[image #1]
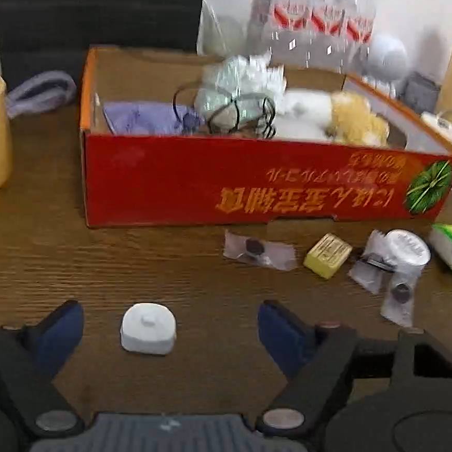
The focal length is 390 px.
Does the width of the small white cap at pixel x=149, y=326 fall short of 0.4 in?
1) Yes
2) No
2)
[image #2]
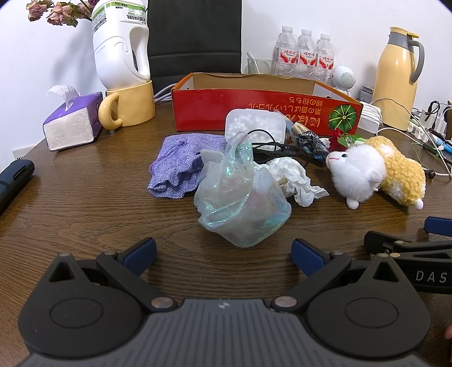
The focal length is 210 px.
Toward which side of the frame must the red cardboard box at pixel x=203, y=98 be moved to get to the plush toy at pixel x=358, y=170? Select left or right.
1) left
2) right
2)
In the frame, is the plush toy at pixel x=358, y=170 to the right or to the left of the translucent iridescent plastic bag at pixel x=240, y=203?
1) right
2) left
1)
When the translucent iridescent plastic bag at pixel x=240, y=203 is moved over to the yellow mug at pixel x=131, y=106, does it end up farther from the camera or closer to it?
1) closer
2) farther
2)
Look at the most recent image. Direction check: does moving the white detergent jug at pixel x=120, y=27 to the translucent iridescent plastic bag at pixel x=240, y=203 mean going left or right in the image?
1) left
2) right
2)
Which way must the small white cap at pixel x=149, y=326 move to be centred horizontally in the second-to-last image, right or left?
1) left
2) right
2)
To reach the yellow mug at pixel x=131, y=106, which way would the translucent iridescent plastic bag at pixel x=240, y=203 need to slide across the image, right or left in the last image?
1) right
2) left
2)
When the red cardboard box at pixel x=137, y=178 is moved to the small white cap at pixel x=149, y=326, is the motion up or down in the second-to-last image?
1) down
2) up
1)
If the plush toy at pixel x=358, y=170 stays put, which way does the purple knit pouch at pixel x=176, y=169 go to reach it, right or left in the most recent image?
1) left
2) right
2)
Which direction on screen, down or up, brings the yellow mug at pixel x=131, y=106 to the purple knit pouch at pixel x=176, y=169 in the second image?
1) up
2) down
2)
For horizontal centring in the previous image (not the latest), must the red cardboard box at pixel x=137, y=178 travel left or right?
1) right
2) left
1)
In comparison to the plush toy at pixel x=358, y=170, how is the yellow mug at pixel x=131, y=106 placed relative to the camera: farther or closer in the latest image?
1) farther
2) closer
1)
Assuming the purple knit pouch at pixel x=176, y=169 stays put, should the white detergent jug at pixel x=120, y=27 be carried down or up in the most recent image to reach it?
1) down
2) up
1)
